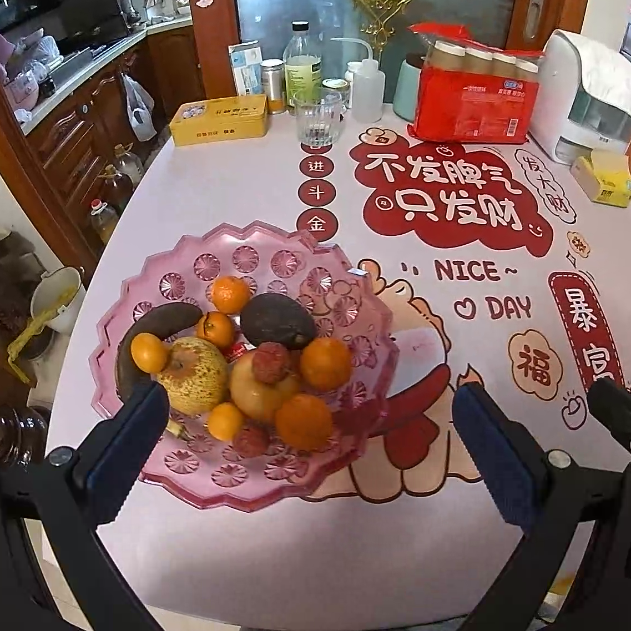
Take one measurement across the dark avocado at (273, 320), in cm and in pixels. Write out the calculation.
True span ≈ 7.0 cm
Opposite edges: (240, 317), (314, 324)
Apparent span = √((314 - 240)² + (324 - 317)²) = 74 px
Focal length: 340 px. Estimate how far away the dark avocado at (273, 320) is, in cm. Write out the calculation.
Distance from the camera = focal length · true span / apparent span = 340 · 7.0 / 74 = 32.2 cm
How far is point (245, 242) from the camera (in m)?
0.360
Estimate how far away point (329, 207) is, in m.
0.470
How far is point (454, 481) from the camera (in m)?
0.264
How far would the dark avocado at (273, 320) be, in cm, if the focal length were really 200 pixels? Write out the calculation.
Distance from the camera = focal length · true span / apparent span = 200 · 7.0 / 74 = 18.9 cm
